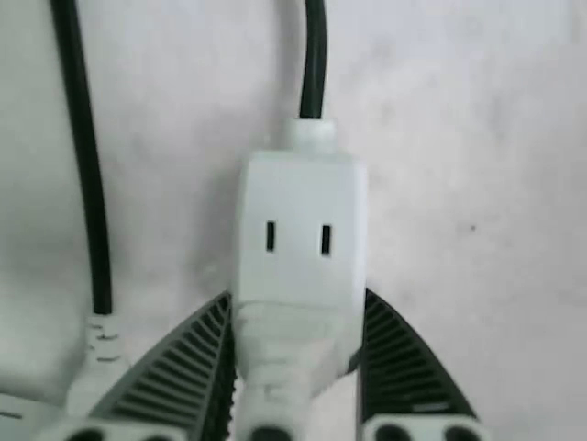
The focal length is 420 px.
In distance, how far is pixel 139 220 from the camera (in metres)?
0.117

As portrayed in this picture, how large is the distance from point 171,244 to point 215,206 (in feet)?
0.060

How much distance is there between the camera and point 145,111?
0.343 feet

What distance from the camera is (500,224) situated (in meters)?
0.116

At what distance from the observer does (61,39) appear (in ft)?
0.321

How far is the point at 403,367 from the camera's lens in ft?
0.295

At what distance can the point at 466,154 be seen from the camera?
108 millimetres

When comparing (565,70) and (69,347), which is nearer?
(565,70)

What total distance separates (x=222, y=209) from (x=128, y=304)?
46 millimetres

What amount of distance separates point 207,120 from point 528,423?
0.495 ft

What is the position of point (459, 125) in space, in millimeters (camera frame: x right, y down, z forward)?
(44, -23, 105)

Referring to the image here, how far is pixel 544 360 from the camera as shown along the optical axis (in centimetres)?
13.6

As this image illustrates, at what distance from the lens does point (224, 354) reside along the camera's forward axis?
0.324 feet

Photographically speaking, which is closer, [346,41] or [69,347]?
[346,41]

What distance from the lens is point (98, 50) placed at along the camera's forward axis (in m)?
0.099

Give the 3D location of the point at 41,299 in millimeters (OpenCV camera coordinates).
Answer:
(-76, 26, 131)

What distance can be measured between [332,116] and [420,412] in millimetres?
69

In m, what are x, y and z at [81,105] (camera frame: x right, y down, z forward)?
(-0.051, -0.028, 0.105)

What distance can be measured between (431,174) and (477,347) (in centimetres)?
6.3

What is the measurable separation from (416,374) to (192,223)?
69 mm
